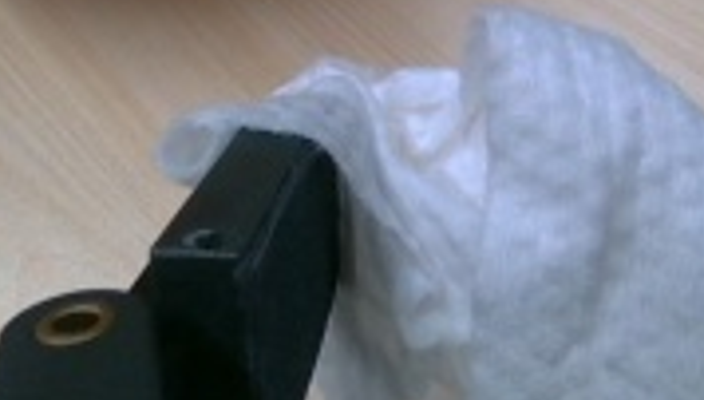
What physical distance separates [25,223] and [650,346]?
5.84 inches

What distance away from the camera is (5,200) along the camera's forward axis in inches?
7.60

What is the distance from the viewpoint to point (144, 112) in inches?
7.79

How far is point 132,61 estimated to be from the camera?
0.206 metres

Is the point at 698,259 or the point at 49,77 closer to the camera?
the point at 698,259

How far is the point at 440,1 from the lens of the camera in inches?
7.75

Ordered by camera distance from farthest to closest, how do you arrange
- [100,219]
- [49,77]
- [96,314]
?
[49,77], [100,219], [96,314]

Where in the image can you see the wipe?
(599, 279)

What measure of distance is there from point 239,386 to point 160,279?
0.034ft

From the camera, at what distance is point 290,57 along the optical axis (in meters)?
0.197

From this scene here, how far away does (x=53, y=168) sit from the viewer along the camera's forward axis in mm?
195

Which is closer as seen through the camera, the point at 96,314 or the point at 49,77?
the point at 96,314

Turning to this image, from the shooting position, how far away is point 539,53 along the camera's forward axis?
0.083m

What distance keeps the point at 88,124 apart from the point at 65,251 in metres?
0.031

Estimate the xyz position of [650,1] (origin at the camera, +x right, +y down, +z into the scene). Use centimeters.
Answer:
(6.8, -4.5, 18.5)

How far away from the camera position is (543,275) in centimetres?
7.3

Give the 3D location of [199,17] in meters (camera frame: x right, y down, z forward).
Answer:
(-0.036, -0.044, 0.209)
